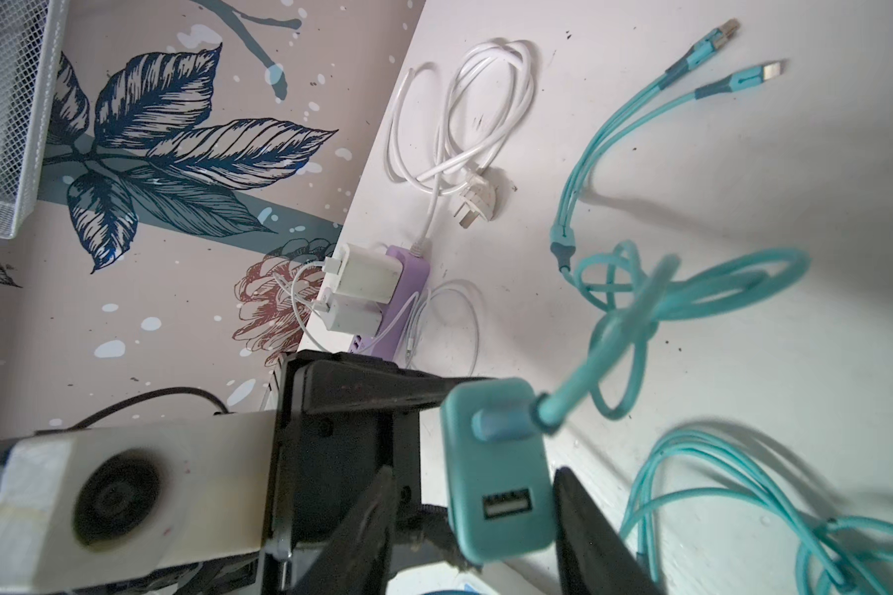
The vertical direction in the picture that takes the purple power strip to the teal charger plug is down.
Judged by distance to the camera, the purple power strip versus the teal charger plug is farther.
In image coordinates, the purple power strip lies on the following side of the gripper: left.
